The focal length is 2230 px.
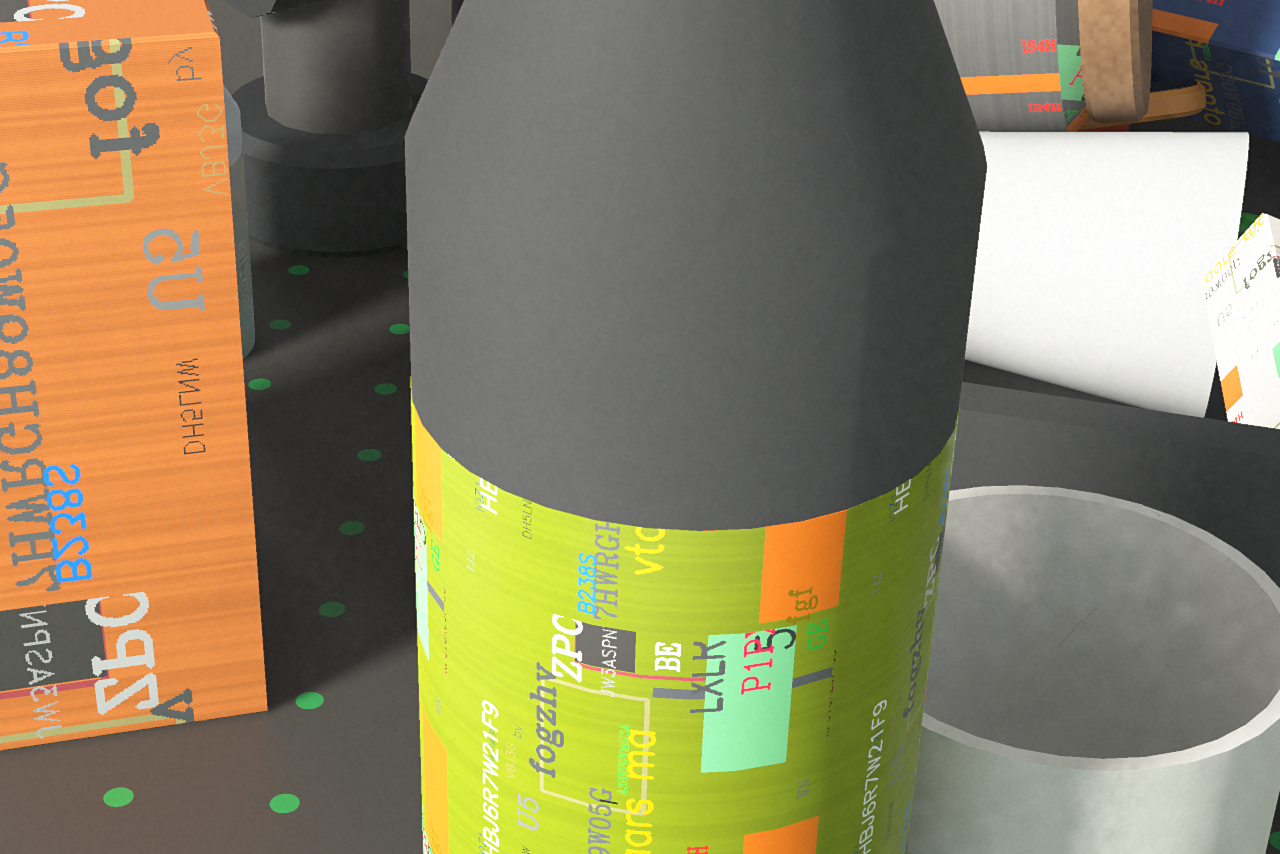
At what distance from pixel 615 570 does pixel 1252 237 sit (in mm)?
295

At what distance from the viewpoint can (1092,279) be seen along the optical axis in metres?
0.559

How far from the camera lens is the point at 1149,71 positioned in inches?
24.28

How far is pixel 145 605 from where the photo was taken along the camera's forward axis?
461mm

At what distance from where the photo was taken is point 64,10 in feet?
1.350

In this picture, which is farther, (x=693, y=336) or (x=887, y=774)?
(x=887, y=774)

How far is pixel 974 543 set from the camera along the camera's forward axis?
1.410ft

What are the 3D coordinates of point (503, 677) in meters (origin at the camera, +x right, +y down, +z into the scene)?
(-0.018, 0.034, 0.301)

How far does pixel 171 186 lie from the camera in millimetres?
416

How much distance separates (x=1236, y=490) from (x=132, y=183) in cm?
22.5

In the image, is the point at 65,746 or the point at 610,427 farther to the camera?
the point at 65,746

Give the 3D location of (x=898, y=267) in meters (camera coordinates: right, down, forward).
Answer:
(0.031, -0.019, 0.269)

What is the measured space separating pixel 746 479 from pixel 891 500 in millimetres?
24

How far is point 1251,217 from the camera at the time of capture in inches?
26.89

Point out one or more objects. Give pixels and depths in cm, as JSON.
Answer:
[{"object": "mug", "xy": [1095, 677], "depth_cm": 44.2}]

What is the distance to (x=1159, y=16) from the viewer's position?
63.6 centimetres

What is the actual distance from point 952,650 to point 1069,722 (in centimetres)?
3.0

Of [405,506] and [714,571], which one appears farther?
[405,506]
